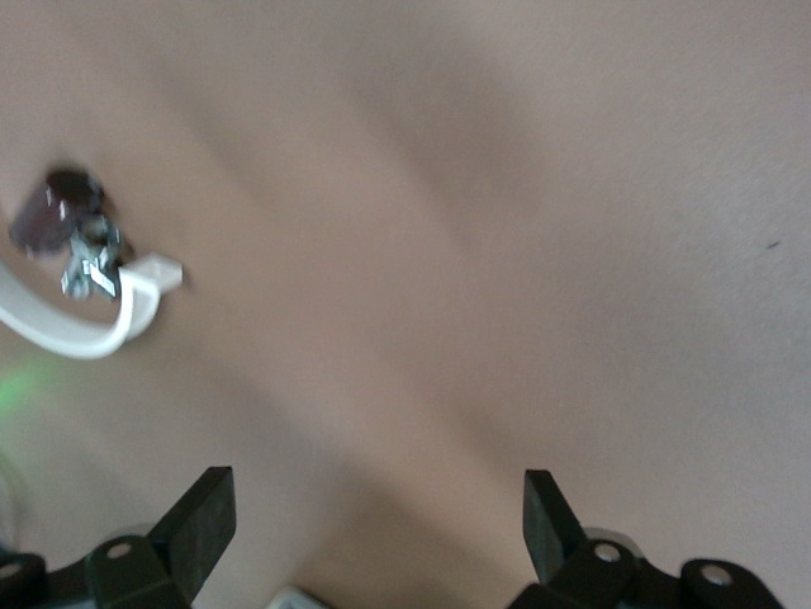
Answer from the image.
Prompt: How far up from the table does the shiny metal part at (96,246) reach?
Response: 0.7 inches

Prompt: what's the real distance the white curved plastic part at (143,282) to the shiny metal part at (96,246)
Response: 1.7 inches

